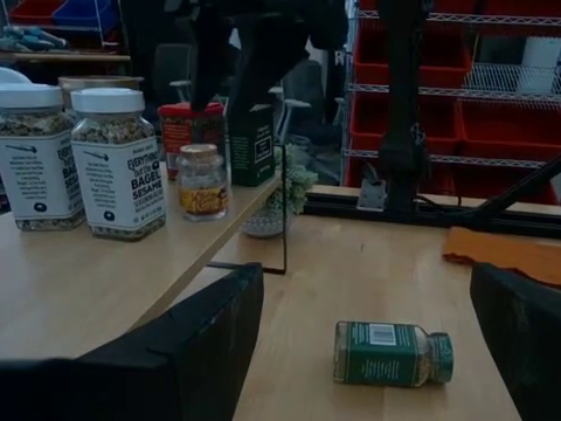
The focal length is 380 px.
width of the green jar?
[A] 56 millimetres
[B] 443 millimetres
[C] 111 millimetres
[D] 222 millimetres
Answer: A
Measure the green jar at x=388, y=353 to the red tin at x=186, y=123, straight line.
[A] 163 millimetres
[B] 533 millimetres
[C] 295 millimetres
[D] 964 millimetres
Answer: C
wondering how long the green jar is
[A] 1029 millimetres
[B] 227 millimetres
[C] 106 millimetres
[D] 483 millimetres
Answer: C
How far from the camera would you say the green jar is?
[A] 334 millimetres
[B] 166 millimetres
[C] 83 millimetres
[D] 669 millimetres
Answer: A
